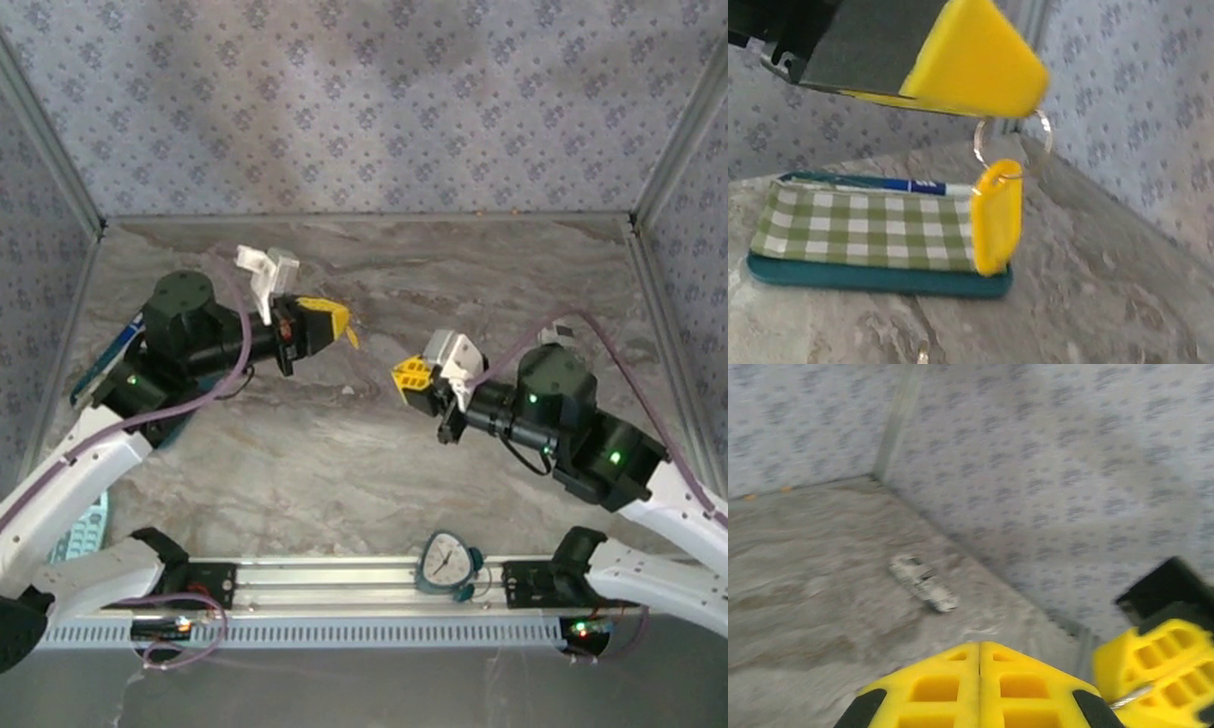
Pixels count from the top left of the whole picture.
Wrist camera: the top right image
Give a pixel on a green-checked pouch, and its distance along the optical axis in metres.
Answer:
(867, 235), 0.627 metres

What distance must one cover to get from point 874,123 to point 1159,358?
54.6 centimetres

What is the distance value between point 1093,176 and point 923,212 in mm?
330

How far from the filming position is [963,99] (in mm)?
145

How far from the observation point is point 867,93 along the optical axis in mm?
145

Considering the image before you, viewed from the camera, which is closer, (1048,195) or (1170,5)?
(1170,5)

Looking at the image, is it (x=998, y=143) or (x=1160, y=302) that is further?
(x=998, y=143)

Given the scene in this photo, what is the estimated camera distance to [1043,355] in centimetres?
52.5

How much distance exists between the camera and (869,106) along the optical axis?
82.4cm

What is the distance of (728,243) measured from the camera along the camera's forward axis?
58.0 centimetres

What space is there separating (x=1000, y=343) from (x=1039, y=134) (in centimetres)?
51.6

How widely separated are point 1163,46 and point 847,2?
2.210ft

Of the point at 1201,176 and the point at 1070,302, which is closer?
the point at 1070,302

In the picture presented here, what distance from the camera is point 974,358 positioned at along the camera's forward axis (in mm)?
507

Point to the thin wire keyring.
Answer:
(1011, 139)

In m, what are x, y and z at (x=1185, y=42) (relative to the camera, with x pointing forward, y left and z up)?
(0.711, -0.277, 0.180)

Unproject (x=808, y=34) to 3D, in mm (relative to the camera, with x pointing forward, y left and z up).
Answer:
(158, 51, 46)

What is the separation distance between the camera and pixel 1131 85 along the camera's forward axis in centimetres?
78.7

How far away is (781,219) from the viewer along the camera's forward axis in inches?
24.28
